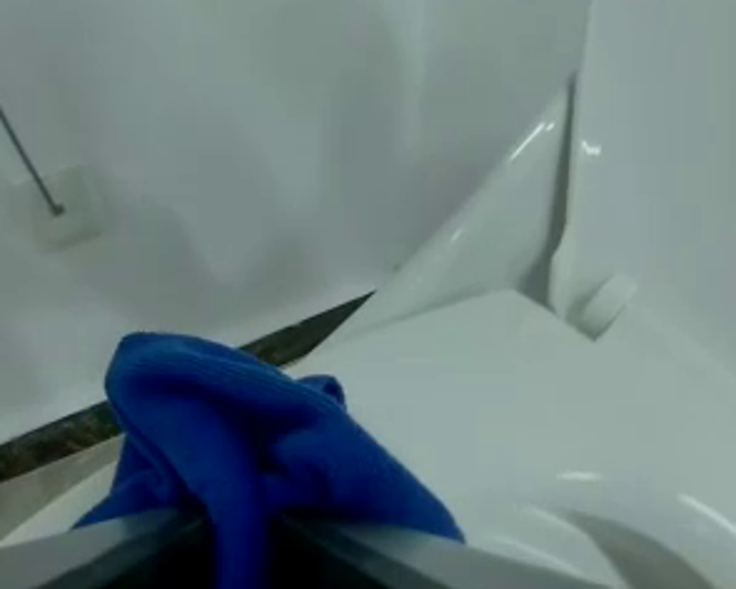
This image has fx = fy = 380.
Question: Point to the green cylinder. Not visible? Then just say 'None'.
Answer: None

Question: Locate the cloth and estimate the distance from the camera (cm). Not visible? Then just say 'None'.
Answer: column 240, row 460, 9.3 centimeters

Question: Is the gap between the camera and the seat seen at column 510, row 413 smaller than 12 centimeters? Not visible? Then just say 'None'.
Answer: no

